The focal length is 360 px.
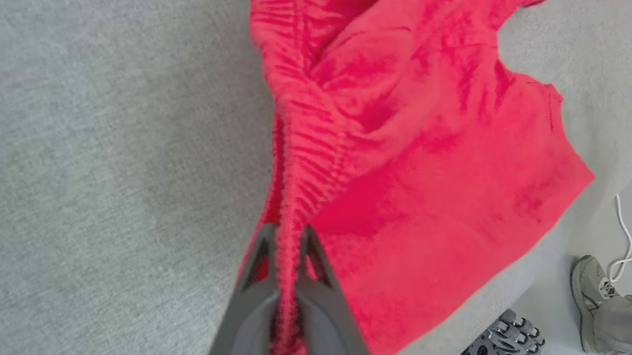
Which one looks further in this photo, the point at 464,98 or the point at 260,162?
the point at 464,98

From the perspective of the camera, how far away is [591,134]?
35.7cm

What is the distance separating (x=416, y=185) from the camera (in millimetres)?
209

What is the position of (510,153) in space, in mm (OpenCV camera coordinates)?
(126, -15, 248)

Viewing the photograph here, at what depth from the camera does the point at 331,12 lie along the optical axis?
0.181m

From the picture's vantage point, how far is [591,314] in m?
0.911

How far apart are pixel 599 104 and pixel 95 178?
43.7cm

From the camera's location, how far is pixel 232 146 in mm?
173

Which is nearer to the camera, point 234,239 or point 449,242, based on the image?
point 234,239

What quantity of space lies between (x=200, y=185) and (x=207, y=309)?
0.191 feet

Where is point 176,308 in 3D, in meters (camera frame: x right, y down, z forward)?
(-0.063, 0.059, 0.153)

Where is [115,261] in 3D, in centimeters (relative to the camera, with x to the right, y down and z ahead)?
(-8.5, 3.5, 14.3)

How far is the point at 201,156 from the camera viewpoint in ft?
0.542

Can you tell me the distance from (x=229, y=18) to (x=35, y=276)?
14.6cm

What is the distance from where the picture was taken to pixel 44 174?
134 millimetres

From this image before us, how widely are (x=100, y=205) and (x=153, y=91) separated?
5.6 cm

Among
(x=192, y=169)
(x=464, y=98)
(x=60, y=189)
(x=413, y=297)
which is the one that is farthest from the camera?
(x=464, y=98)

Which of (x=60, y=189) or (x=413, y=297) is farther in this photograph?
(x=413, y=297)

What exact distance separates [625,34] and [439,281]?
0.408m

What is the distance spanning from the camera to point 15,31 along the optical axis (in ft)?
0.448

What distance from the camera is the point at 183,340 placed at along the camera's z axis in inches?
6.04

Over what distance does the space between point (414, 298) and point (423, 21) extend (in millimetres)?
158

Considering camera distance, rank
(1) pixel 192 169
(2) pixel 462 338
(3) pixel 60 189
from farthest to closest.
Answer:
(2) pixel 462 338, (1) pixel 192 169, (3) pixel 60 189
